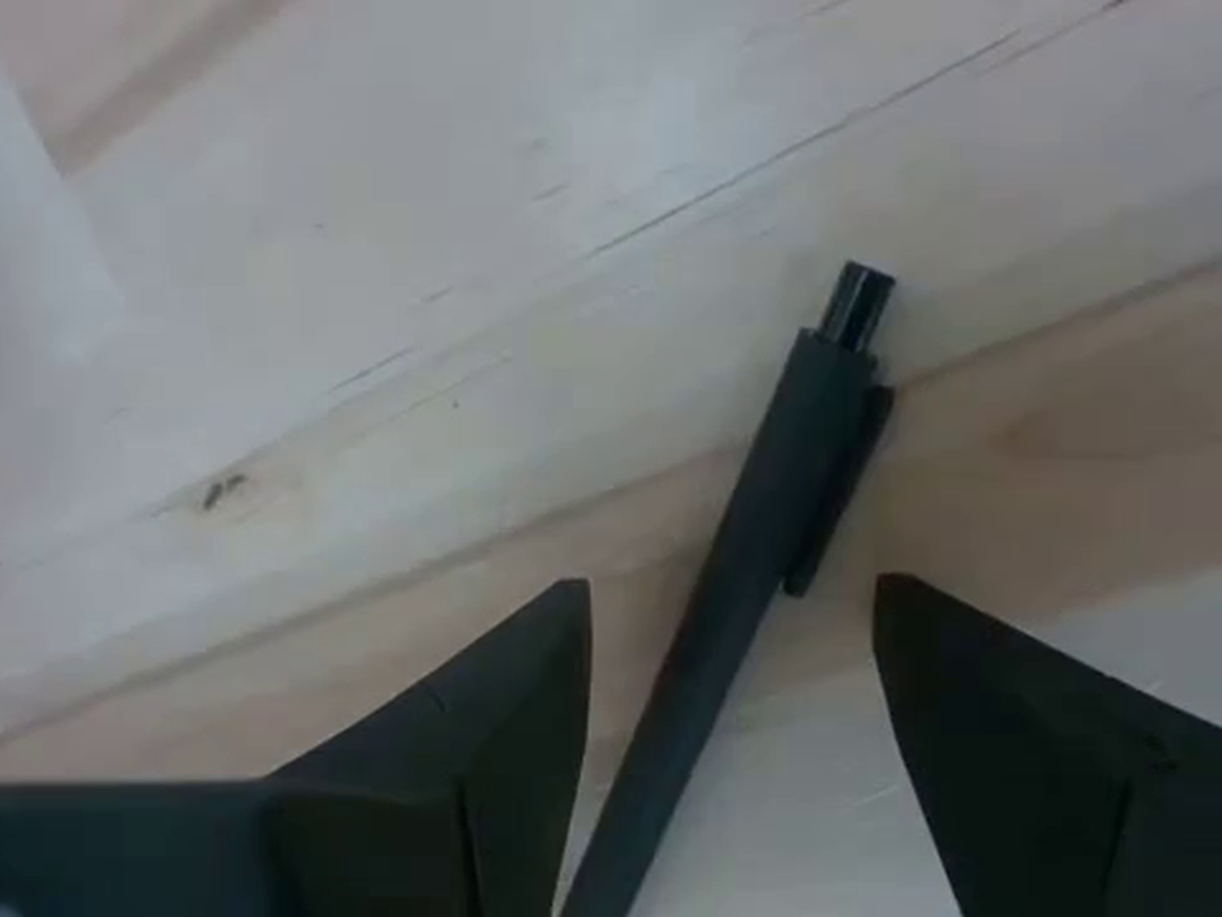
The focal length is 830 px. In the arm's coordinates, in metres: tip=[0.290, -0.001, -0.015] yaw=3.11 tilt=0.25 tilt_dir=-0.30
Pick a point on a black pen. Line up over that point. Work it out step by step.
Black pen: at (744, 574)
Where the gripper would land: (739, 603)
Gap right in the picture ≈ 0.001 m
Gap up in the picture ≈ 0.005 m
Picture right, in the arm's axes = (cos(yaw), sin(yaw)) = (cos(3.11), sin(3.11)) = (-1.000, 0.032)
Picture up, in the arm's axes = (-sin(yaw), cos(yaw)) = (-0.032, -1.000)
Move = gap right · picture right + gap up · picture up = 0.001 · (-1.000, 0.032) + 0.005 · (-0.032, -1.000) = (-0.001, -0.005) m
Goal = tip + move = (0.290, -0.001) + (-0.001, -0.005) = (0.289, -0.006) m
Distance to move = √((-0.001)² + (-0.005)²) = 0.005 m
Lined up before moving (within 0.02 m)? 0.005 < 0.02, so yes
